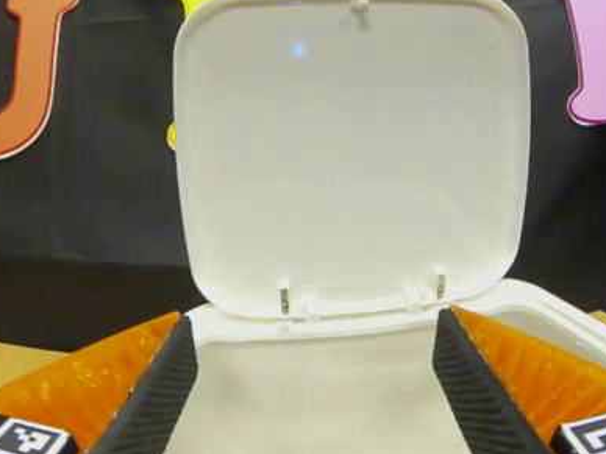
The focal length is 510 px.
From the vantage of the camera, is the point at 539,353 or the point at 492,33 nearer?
the point at 539,353

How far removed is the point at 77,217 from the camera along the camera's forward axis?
24.44 inches

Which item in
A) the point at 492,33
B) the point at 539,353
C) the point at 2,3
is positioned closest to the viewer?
the point at 539,353

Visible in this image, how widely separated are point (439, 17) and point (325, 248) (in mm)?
143

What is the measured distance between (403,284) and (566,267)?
560mm

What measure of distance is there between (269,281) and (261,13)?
15.4cm

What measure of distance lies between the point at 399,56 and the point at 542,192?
53.6 cm

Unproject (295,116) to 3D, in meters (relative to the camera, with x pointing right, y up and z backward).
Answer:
(-0.003, 0.059, -0.230)

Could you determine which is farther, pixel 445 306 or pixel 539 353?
pixel 445 306

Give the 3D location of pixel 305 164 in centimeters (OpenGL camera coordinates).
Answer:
(0.1, 3.4, -24.0)

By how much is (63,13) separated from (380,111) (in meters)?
0.556

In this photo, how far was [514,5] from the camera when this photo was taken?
0.574m

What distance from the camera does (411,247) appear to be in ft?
0.853

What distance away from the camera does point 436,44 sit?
218 mm

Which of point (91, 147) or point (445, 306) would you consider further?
point (91, 147)

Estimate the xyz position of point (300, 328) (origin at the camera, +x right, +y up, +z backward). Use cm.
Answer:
(-0.2, -6.3, -26.6)

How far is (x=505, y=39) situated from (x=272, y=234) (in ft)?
0.535

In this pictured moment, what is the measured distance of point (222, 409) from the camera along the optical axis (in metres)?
0.268

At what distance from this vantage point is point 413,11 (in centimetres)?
21.0

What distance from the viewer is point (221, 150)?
0.235 meters

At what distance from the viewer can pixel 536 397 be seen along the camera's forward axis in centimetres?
10.1

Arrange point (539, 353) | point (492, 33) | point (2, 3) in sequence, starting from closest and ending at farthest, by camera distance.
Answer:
point (539, 353) → point (492, 33) → point (2, 3)

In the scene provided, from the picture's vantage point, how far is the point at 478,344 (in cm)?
13.1
